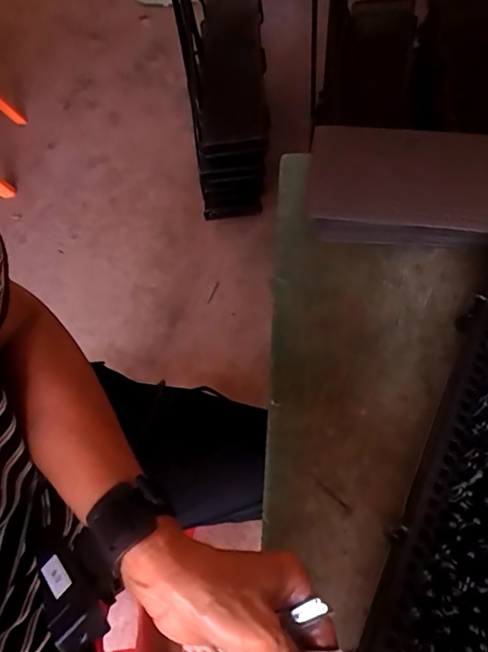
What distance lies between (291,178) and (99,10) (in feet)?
5.091

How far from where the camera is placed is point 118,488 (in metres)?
0.299

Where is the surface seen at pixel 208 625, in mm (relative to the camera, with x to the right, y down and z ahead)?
(-19, 162, 261)

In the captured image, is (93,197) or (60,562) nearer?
(60,562)

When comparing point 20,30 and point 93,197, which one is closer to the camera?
point 93,197

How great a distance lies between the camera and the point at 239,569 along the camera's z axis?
278mm

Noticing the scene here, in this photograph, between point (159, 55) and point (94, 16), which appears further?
point (94, 16)

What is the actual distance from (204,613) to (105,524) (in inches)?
3.02

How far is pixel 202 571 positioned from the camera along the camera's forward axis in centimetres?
27.1

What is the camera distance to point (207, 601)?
261mm

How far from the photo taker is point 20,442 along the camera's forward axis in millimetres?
322

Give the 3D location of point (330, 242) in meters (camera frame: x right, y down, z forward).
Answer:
(0.096, -0.093, 0.544)

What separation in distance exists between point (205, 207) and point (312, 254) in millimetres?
754

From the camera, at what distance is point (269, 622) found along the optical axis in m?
0.264

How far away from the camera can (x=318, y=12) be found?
36.37 inches

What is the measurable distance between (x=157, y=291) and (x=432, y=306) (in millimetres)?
809

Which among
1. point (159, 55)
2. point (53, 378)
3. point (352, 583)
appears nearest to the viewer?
point (53, 378)

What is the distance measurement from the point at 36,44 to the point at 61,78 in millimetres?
173

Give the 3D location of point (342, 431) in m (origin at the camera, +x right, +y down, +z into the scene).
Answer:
(0.091, 0.098, 0.451)

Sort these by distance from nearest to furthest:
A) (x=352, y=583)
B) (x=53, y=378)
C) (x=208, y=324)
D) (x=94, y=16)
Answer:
1. (x=53, y=378)
2. (x=352, y=583)
3. (x=208, y=324)
4. (x=94, y=16)

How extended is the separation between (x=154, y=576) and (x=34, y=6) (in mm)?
2084

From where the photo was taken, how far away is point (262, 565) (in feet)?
0.938

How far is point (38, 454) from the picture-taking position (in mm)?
326
